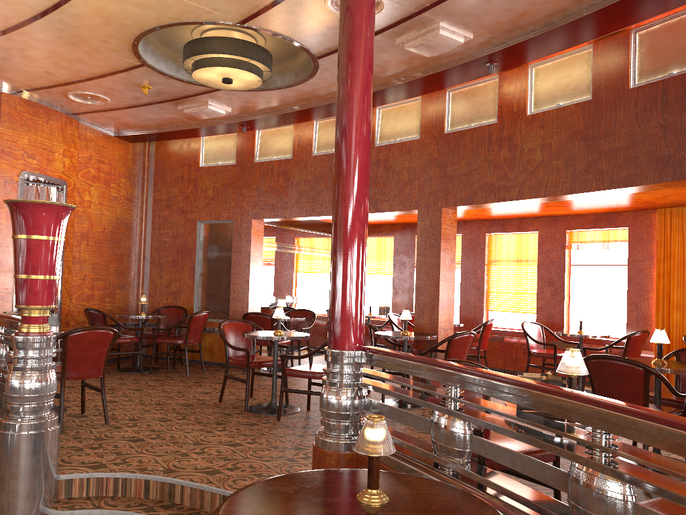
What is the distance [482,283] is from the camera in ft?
29.5

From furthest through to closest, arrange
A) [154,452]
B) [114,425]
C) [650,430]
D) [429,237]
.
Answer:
[429,237] → [114,425] → [154,452] → [650,430]

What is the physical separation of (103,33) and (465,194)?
11.9 ft

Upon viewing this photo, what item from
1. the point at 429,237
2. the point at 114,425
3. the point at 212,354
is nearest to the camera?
the point at 114,425

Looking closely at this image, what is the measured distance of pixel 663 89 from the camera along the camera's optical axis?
176 inches

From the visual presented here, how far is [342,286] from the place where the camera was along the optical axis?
129 inches

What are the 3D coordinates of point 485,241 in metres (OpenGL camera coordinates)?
(2.16, 0.37, -9.01)

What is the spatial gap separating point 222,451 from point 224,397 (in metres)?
1.94

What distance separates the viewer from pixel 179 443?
14.3 feet

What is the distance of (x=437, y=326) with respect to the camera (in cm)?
625

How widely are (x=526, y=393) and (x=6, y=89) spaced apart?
21.4 ft

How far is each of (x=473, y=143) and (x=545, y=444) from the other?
4.39 m

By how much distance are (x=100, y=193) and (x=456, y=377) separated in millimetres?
6815

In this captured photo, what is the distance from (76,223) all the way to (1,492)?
4.89 meters

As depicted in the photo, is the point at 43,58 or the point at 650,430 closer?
the point at 650,430

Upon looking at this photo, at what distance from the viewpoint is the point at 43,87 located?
20.9ft

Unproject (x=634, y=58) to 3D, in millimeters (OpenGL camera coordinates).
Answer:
(2318, 1648, -4731)

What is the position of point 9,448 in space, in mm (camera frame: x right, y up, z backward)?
(-1868, -1020, -3322)

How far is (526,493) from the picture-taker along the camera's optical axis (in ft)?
7.30

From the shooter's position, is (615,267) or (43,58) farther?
(615,267)

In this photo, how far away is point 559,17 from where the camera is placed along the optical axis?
4.33 metres

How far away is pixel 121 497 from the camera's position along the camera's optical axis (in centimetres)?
362

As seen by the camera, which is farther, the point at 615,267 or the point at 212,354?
the point at 212,354
